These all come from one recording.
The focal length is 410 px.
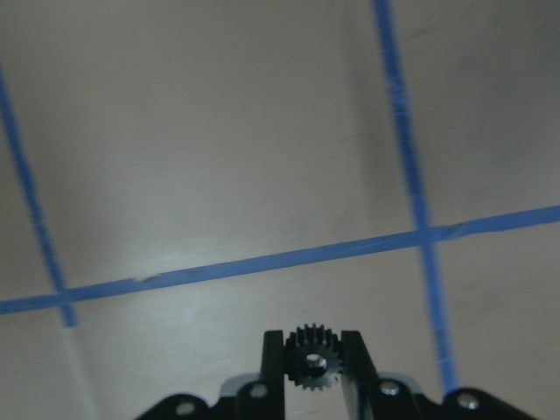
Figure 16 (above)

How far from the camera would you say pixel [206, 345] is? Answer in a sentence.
Pixel [206, 345] sits about 11.0 in away.
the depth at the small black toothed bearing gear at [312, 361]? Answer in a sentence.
It's 5.4 in away.
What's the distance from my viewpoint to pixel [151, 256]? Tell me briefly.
Close to 10.6 in.
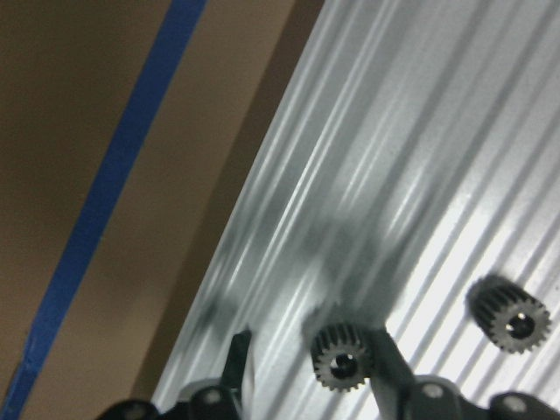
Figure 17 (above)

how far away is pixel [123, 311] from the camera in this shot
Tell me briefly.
Roughly 6.1 in.
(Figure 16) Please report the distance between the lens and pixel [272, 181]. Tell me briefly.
Roughly 10.1 in.
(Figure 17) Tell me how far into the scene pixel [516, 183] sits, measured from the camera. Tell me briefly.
5.7 in, roughly.
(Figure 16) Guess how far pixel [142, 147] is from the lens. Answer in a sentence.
The depth is 10.2 in.
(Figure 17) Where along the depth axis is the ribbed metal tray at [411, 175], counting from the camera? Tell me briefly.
Looks like 5.6 in.
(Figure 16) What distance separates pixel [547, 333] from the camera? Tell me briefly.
Looks like 10.2 in.
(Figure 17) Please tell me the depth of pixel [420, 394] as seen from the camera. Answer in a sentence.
Pixel [420, 394] sits about 4.3 in away.
